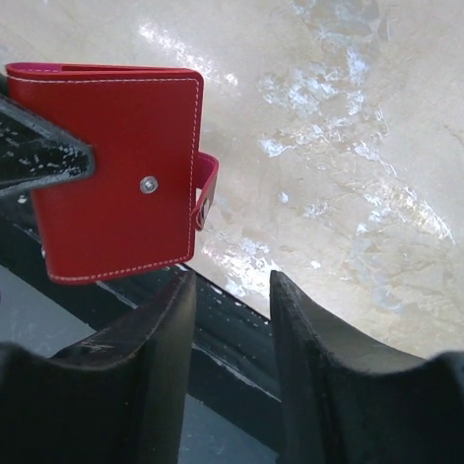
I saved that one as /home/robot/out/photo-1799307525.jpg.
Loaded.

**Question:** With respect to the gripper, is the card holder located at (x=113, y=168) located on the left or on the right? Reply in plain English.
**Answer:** Compared with the jaws, the card holder located at (x=113, y=168) is off to the left.

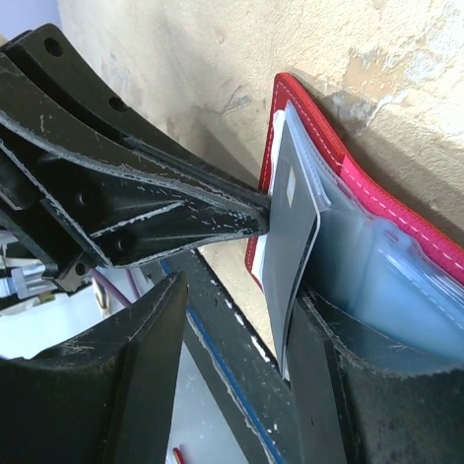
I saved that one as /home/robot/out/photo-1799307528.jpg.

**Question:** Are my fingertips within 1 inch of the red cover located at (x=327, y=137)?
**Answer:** No.

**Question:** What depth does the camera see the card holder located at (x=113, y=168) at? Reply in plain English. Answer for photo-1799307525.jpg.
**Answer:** In camera coordinates, the card holder located at (x=113, y=168) has a depth of 6.7 inches.

